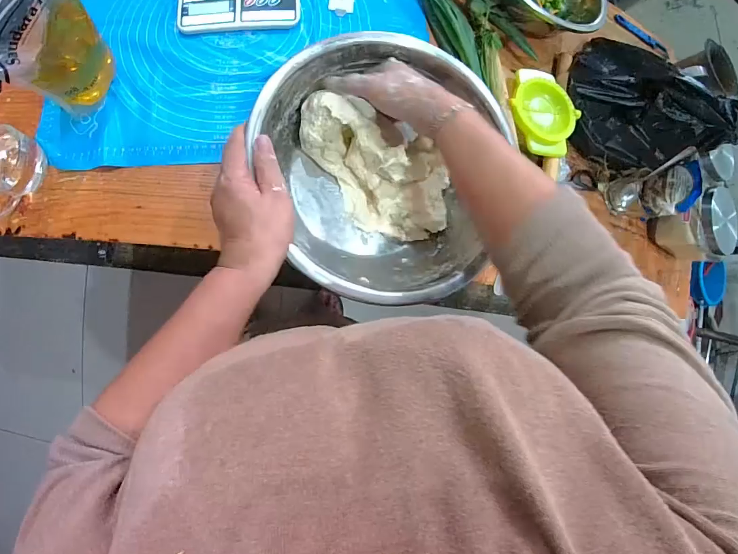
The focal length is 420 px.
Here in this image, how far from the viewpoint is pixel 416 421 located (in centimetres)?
20.8

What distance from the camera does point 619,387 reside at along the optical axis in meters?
0.190

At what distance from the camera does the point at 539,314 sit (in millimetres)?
289

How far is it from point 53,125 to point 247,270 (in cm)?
34.4

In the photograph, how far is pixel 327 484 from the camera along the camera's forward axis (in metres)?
0.188

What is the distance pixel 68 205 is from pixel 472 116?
441 millimetres

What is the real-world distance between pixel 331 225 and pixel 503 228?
0.224m

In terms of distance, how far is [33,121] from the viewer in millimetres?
363

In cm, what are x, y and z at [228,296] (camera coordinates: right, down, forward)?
(-10.5, 1.4, 30.3)

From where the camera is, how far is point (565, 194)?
29.3cm

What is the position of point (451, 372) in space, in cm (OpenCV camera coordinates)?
(4.4, 5.0, 21.5)

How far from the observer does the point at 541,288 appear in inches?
11.20

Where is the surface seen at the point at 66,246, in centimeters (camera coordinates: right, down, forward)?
(-79.6, -10.2, 90.1)

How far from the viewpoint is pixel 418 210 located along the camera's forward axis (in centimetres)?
45.7

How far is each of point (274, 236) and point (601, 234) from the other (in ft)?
0.825

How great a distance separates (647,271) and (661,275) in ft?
0.127

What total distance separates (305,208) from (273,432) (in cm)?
31.3

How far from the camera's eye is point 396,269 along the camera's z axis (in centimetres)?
47.7
